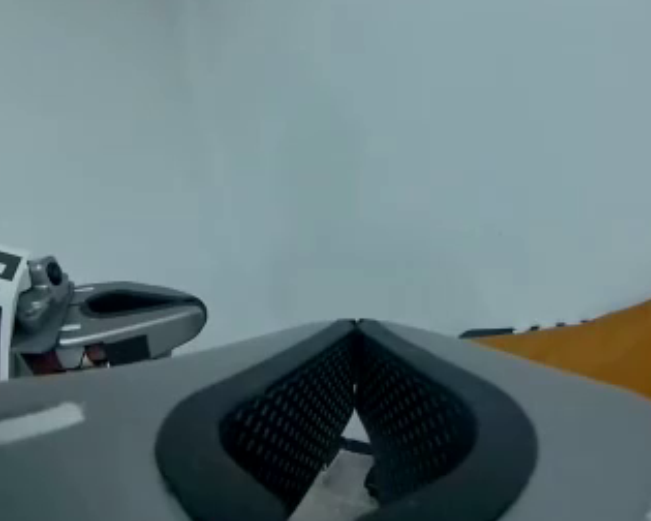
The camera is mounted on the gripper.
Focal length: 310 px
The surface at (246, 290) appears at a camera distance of 130.8 cm.
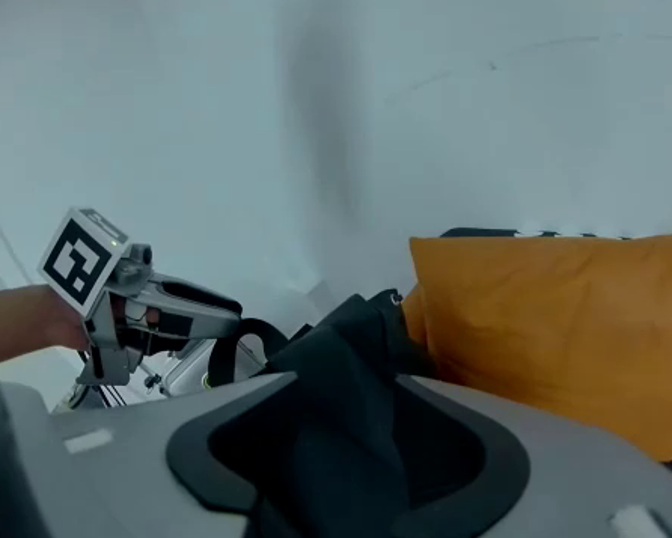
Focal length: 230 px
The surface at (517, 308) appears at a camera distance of 23.9 cm.
